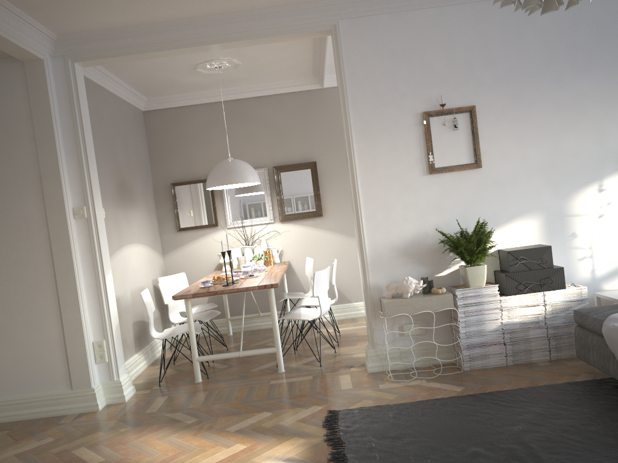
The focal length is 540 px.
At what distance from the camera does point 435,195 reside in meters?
4.05

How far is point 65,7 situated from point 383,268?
9.26 feet

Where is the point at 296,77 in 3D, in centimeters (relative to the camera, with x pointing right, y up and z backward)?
(-14, 181, -595)

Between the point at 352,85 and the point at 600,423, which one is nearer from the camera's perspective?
the point at 600,423

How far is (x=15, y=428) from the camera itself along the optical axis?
3.82 m

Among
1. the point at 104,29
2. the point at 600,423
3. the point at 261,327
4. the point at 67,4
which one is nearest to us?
the point at 600,423

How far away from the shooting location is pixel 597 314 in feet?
10.9

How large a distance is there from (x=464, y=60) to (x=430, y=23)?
1.22 feet

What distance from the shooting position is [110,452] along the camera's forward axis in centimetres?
318

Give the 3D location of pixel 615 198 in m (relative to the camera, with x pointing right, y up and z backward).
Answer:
(2.32, 0.32, -4.04)

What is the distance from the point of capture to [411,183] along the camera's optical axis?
13.3 feet

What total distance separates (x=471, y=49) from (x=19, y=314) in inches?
154

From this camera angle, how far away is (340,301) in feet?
20.5

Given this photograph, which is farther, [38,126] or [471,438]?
[38,126]

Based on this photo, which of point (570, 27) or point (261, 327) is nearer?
point (570, 27)

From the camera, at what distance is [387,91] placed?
401cm

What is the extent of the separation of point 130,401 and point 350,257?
2993 mm

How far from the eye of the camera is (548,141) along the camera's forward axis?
13.2 feet

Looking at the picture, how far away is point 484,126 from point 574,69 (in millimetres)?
793

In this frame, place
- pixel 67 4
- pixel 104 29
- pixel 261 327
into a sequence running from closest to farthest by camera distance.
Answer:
pixel 67 4 < pixel 104 29 < pixel 261 327

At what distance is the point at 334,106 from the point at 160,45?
8.35 ft

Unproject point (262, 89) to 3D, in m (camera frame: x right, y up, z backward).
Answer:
(-0.53, 1.71, -6.08)

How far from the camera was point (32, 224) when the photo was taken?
3.96m
